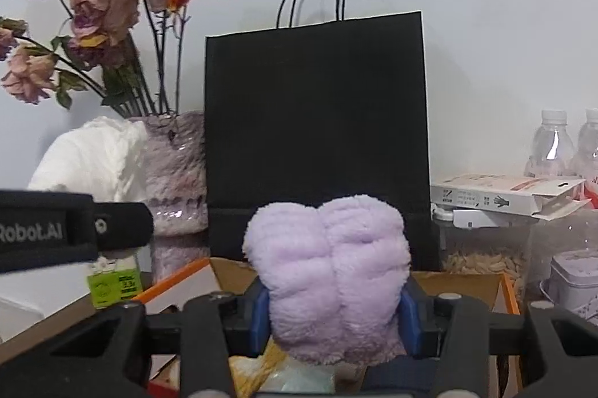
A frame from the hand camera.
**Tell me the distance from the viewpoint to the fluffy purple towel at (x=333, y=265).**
4.8 inches.

